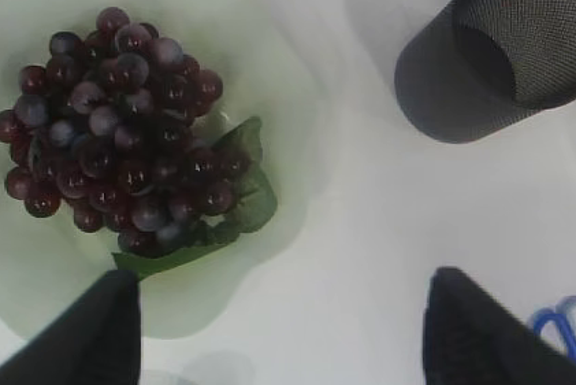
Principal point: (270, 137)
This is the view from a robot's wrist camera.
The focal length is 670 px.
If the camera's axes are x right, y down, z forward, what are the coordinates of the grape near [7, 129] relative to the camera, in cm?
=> -14.3, -0.5, 36.5
